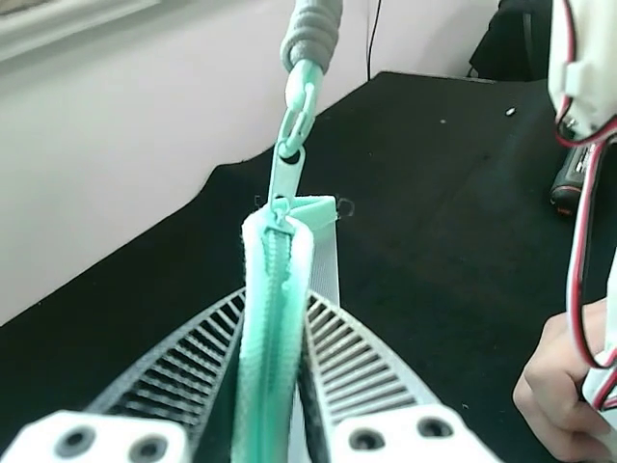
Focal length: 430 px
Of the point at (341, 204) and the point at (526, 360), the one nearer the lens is the point at (526, 360).
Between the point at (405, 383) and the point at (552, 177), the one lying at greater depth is the point at (552, 177).
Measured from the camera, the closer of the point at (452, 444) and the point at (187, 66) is the point at (452, 444).
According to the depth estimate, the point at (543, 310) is 38.8 cm from the camera.
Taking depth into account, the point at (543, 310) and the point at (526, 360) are 5.9 cm apart.
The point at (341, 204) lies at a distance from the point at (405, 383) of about 48.6 cm.
